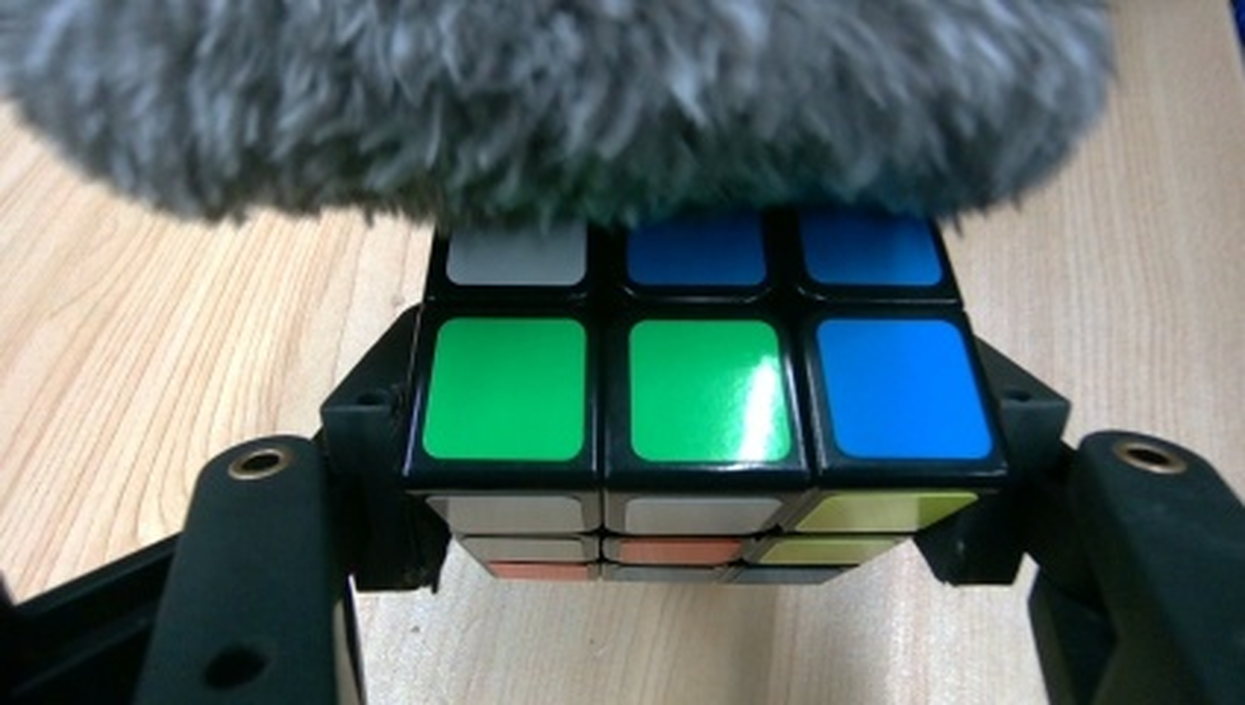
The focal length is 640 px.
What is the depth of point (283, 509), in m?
0.064
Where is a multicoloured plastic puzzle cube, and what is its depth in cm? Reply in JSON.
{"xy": [703, 389], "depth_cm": 7.0}
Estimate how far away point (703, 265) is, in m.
0.075
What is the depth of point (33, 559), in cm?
17.2
